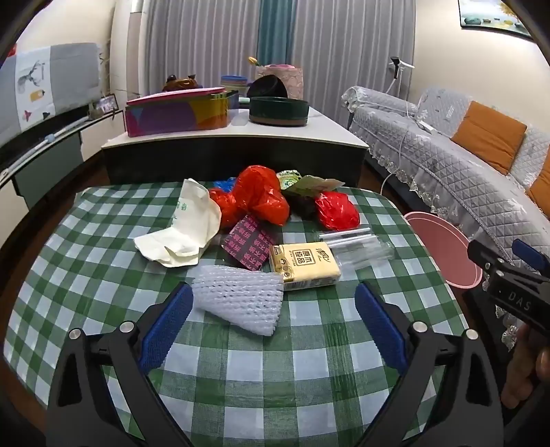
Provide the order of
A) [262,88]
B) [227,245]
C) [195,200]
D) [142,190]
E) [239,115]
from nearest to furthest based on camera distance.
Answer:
[227,245] < [195,200] < [142,190] < [239,115] < [262,88]

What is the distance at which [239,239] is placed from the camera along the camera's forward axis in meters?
0.250

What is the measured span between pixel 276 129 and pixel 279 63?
1.836 meters

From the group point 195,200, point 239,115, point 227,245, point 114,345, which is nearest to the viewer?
point 114,345

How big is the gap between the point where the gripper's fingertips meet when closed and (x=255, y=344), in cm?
9.4

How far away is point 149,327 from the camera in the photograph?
0.215 feet

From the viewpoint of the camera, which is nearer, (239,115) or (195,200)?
(195,200)

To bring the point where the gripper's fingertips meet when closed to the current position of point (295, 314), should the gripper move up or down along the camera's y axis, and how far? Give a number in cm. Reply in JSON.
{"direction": "down", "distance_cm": 5.9}

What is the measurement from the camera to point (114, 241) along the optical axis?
26.0 cm

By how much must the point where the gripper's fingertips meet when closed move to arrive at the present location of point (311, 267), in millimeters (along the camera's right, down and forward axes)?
(40, 13, 95)

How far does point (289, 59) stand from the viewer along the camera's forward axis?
1637 millimetres

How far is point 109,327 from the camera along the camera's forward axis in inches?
6.21

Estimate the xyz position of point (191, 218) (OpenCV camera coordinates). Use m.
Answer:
(-0.116, -0.008, 0.280)

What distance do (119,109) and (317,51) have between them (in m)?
1.959

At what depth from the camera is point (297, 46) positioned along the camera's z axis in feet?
5.104

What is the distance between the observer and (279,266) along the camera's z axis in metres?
0.225

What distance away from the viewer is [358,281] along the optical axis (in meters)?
0.244

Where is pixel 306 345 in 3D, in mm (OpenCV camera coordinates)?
(30, 117, 179)

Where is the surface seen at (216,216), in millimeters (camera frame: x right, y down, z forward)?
(-73, -10, 255)

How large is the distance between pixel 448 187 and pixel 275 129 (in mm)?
725

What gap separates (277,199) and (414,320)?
9.04 inches

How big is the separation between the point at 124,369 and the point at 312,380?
16.7 cm

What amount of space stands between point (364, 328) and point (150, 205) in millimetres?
384

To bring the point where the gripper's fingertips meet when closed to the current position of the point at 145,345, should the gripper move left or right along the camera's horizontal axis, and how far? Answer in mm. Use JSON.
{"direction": "left", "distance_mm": 47}

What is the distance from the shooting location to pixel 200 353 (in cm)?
16.3

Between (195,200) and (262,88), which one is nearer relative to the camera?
(195,200)

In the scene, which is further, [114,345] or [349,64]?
[349,64]
